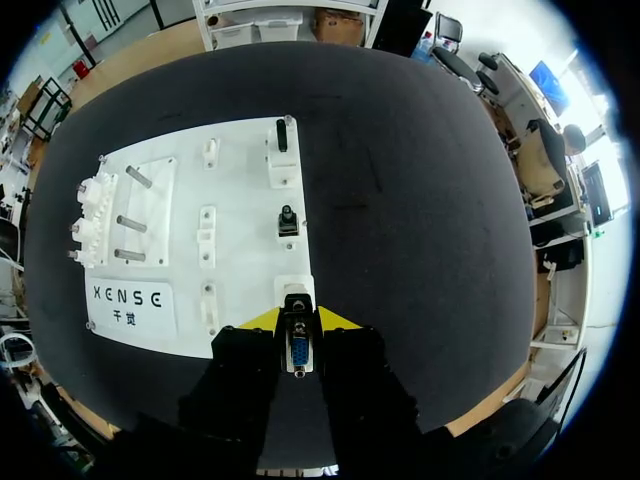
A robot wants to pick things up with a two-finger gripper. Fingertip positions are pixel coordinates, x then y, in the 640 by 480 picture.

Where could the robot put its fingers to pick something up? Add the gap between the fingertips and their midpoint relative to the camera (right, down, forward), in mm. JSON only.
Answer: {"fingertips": [[265, 225], [310, 225]], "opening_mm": 40, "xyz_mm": [-18, -7, 187]}

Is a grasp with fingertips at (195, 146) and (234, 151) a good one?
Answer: Yes

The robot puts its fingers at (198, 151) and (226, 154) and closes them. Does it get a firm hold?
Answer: Yes

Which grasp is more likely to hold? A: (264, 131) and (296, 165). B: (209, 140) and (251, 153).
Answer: A

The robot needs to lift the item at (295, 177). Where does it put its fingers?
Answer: [[266, 148], [300, 146]]

